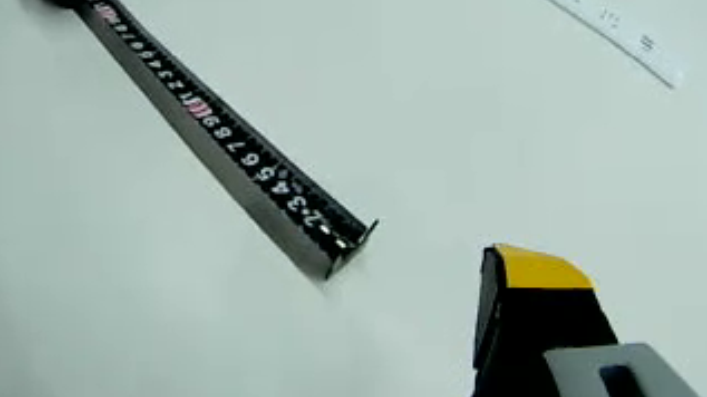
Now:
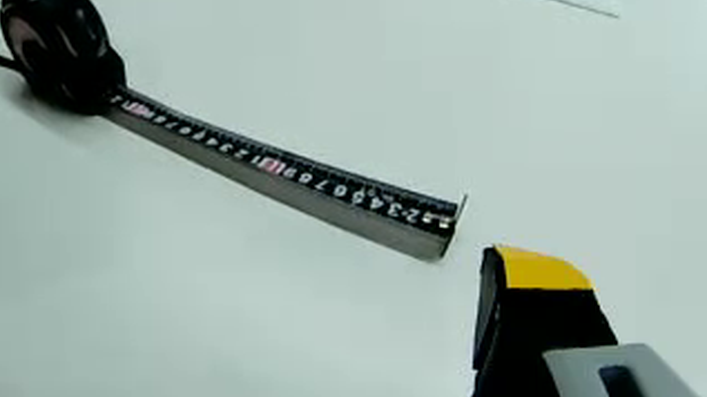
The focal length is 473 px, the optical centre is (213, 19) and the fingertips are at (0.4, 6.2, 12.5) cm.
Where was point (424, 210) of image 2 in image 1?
[327, 217]
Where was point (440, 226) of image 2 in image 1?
[336, 243]
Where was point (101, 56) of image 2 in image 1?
out of view
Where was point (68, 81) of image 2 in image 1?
out of view
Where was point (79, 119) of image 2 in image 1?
[56, 10]
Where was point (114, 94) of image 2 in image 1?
out of view
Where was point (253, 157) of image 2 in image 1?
[185, 92]
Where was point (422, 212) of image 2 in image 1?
[324, 219]
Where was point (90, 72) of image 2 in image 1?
out of view
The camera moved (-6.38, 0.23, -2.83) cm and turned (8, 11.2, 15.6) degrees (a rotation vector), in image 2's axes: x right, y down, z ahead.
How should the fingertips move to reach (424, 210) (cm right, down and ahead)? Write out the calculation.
In image 1: (327, 217)
Lens distortion: too large to triangulate
Estimated depth ≈ 19.5 cm
Right of the camera ≈ 10.0 cm
Down from the camera ≈ 9.0 cm
Offset = (right, down, depth) - fingertips = (10.0, 9.0, 19.5) - (0.4, 6.2, 12.5) = (9.6, 2.8, 7.0) cm
Between the fingers? no
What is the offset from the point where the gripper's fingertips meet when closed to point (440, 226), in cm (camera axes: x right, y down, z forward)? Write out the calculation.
In image 1: (336, 243)
Lens distortion: too large to triangulate
Estimated depth ≈ 18.5 cm
Right of the camera ≈ 10.5 cm
Down from the camera ≈ 9.5 cm
Offset = (right, down, depth) - fingertips = (10.5, 9.5, 18.5) - (0.4, 6.2, 12.5) = (10.1, 3.3, 6.0) cm
Between the fingers? no
